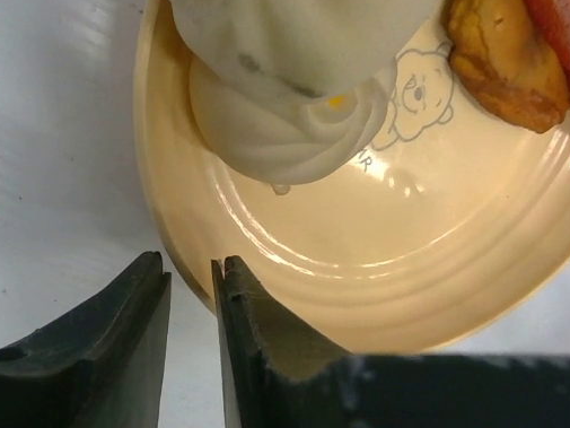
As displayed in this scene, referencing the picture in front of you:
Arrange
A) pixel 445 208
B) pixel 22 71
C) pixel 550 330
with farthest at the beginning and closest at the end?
1. pixel 550 330
2. pixel 445 208
3. pixel 22 71

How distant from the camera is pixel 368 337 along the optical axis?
7.82 inches

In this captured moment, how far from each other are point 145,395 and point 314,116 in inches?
2.99

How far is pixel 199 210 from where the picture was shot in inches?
5.95

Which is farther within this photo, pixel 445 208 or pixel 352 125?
pixel 445 208

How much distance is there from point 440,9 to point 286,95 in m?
0.104

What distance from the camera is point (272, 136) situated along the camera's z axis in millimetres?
125

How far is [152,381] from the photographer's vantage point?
0.118 m

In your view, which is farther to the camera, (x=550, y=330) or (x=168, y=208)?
(x=550, y=330)

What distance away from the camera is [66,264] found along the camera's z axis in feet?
0.504

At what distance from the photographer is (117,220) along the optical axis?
156mm

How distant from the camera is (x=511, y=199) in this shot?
22.0 centimetres

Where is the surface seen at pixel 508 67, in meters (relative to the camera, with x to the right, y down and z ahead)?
(0.073, -0.048, 0.172)

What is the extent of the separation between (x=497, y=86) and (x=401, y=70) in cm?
3.3

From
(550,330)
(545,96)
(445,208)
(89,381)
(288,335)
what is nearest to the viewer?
(89,381)

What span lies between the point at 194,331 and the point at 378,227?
82 mm

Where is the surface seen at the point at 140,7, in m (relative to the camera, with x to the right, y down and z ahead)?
(-0.041, -0.059, 0.134)

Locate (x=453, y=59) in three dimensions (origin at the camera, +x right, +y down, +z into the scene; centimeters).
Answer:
(5.7, -5.3, 17.7)

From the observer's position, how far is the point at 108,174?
0.148m

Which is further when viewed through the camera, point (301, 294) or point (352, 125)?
point (301, 294)

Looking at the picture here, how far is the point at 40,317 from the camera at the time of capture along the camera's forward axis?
157 mm

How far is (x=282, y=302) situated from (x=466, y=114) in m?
0.098

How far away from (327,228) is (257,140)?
67mm
